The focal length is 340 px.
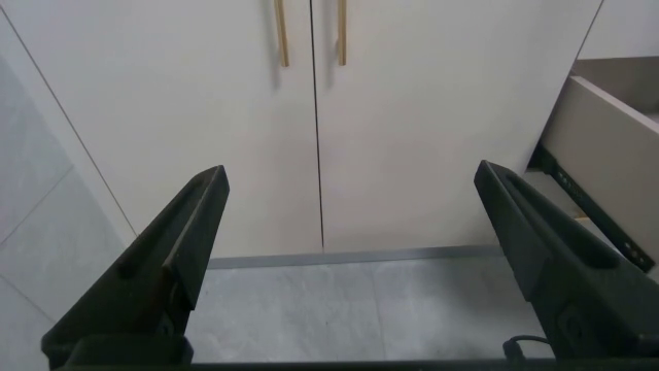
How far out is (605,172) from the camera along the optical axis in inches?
19.52

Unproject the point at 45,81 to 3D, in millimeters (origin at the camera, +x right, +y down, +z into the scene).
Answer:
(-423, -162, 486)

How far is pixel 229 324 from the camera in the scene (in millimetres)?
808

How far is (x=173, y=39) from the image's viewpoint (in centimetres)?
46.0

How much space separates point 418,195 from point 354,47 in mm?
347

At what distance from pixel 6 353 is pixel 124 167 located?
1.028ft

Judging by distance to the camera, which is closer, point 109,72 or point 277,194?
point 109,72

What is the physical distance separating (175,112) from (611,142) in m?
0.67

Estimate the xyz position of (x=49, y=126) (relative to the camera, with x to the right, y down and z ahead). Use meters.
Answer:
(-0.455, -0.104, 0.531)

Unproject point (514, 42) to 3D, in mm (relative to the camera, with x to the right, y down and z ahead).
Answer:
(282, -224, 497)

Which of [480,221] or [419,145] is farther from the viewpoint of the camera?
[480,221]

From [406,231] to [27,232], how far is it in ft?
2.31

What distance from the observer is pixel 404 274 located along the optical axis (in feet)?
2.91

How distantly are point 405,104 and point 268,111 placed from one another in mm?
229

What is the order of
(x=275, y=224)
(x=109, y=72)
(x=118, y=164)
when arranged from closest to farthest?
1. (x=109, y=72)
2. (x=118, y=164)
3. (x=275, y=224)

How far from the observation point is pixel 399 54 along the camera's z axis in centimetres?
49.8

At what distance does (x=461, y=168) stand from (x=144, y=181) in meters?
0.62

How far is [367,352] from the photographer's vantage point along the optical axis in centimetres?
75.4

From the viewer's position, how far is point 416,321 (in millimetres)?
804

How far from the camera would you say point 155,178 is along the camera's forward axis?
0.62m

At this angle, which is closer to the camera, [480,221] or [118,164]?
[118,164]

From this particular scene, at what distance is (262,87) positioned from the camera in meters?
0.52

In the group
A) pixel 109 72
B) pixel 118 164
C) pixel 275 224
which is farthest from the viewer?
pixel 275 224
